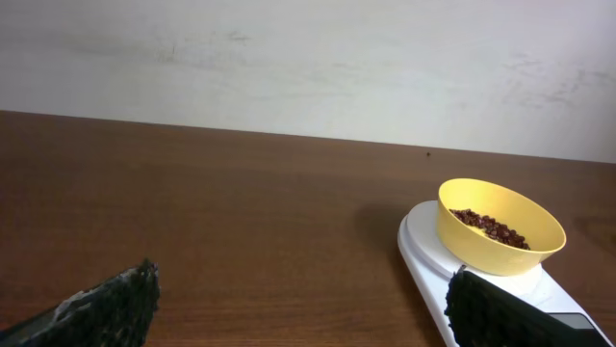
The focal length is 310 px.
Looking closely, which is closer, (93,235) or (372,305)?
(372,305)

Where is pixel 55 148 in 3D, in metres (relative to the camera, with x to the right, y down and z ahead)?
(-0.377, -0.038, 0.460)

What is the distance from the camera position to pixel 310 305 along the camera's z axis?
0.951 feet

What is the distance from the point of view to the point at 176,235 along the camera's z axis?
1.125ft

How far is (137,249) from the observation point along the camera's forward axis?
31.9 centimetres

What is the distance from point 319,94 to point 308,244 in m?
0.33

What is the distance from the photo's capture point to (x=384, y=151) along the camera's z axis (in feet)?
2.04

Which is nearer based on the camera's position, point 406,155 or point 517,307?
point 517,307

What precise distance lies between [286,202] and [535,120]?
23.22 inches

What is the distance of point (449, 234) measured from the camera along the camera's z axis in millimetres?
306

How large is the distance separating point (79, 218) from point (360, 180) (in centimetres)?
37.8

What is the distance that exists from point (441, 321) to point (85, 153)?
0.51 metres

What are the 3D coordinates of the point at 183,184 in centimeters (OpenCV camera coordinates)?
(-17.1, 1.4, 42.8)

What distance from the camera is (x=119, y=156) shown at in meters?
0.47

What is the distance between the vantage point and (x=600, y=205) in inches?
21.41

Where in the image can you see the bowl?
[499,234]

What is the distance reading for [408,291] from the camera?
320 mm

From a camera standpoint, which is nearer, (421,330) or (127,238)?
(421,330)
